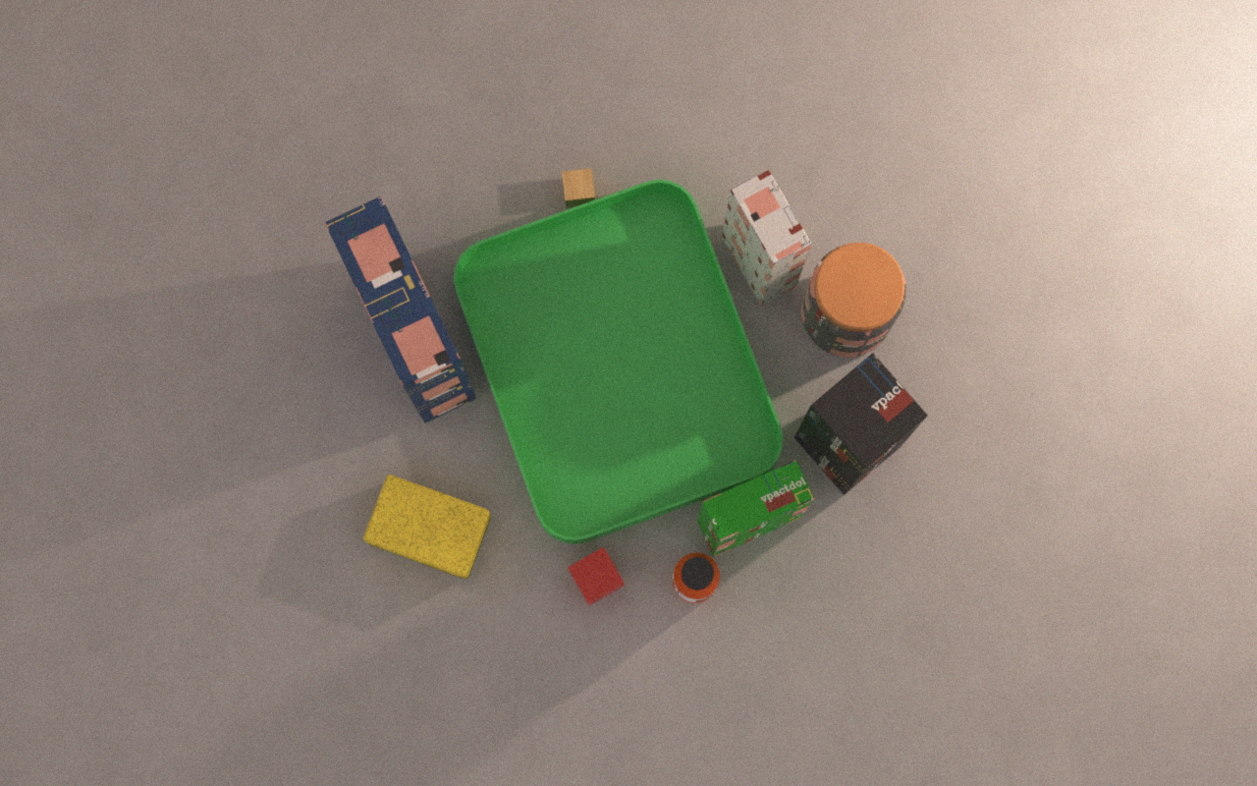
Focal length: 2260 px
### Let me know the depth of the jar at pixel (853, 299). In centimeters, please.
207

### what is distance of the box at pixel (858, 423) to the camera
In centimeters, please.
198

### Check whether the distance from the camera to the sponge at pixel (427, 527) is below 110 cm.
Nope.

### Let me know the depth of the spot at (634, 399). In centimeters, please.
218

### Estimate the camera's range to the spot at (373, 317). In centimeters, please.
197

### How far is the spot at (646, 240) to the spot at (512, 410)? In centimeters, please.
21

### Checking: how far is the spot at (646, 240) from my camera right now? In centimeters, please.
221

